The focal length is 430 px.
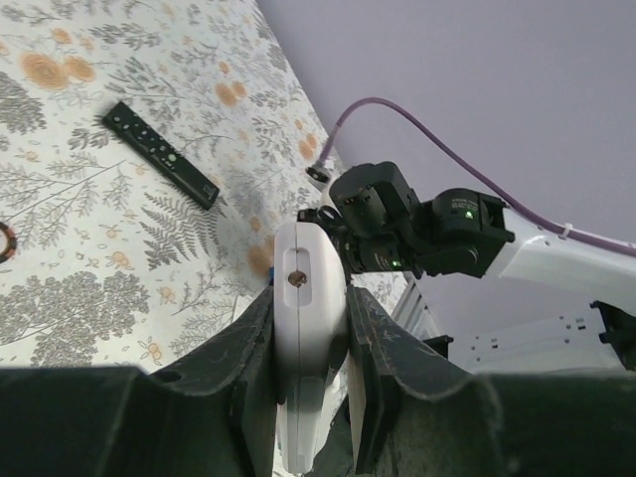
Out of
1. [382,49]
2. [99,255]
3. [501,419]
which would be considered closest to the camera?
[501,419]

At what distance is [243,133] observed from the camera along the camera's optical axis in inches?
25.71

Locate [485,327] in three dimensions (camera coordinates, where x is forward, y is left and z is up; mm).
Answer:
(912, -362, -192)

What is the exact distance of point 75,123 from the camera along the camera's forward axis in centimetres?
43.7

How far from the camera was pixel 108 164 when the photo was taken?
0.450 metres

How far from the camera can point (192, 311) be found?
46.7cm

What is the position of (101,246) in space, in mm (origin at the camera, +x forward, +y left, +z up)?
(413, 208, -8)

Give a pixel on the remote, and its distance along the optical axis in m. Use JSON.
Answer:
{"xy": [161, 155], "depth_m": 0.494}

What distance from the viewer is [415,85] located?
0.789 metres

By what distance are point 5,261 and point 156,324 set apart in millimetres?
140

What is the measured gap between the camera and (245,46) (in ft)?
2.447

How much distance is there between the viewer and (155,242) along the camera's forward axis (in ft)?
1.517

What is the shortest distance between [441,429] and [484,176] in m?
0.804

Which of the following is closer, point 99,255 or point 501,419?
point 501,419

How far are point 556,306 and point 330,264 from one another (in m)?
0.862

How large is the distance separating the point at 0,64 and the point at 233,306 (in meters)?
0.332

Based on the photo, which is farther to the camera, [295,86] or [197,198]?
[295,86]

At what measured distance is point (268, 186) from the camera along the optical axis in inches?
25.78
